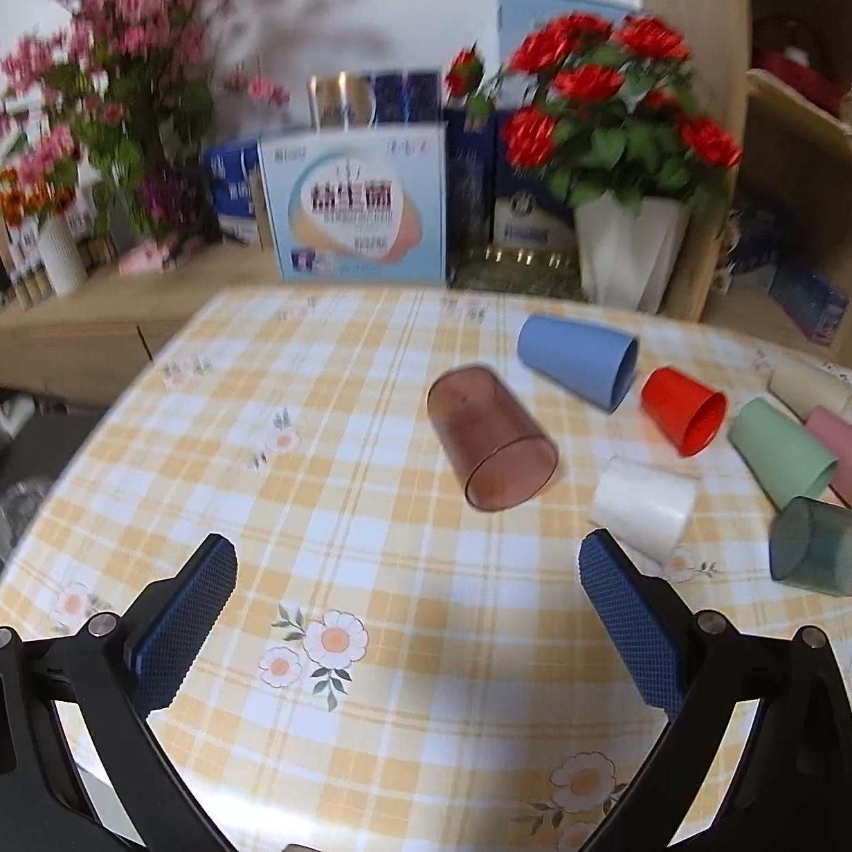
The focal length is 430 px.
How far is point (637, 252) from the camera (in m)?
0.451
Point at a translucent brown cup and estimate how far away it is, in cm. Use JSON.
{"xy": [502, 456], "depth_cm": 25.6}
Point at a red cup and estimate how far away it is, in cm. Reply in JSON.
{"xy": [686, 410], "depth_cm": 29.2}
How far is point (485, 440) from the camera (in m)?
0.260
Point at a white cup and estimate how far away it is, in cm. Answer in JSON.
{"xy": [644, 506], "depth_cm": 23.1}
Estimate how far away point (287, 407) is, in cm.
38.3
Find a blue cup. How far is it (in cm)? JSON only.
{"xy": [590, 360], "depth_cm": 33.6}
